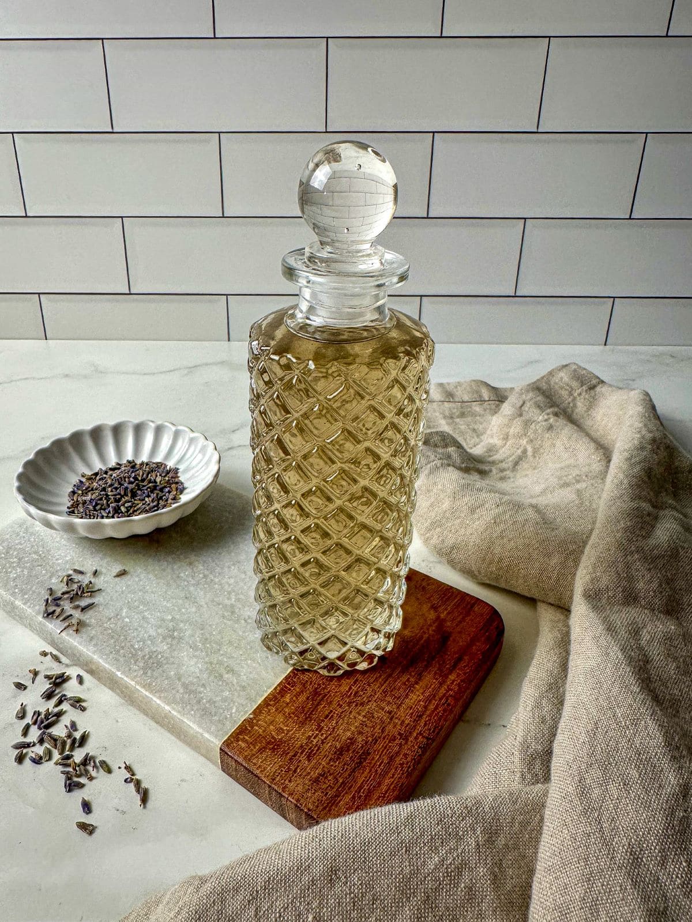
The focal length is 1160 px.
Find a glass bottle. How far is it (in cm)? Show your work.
Position in the image: (337, 425)
Endpoints: (326, 672), (352, 141)
Size in the image = √((352 - 326)² + (672 - 141)²) = 532 px
True size ≈ 23.2 cm
Depth = focal length × true size / size in the image = 1160 × 23.2 / 532 = 50.6 cm
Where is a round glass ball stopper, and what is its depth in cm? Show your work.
Position in the image: (347, 196)
Endpoints: (345, 250), (350, 141)
Size in the image = √((350 - 345)² + (250 - 141)²) = 109 px
True size ≈ 4.4 cm
Depth = focal length × true size / size in the image = 1160 × 4.4 / 109 = 46.8 cm
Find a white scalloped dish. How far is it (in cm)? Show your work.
Position in the image: (104, 453)
Endpoints: (15, 490), (219, 456)
Size in the image = √((219 - 15)² + (490 - 456)²) = 207 px
True size ≈ 12.0 cm
Depth = focal length × true size / size in the image = 1160 × 12.0 / 207 = 67.2 cm
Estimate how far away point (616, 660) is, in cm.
50.2
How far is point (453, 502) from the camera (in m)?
0.638
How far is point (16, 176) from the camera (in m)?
0.863
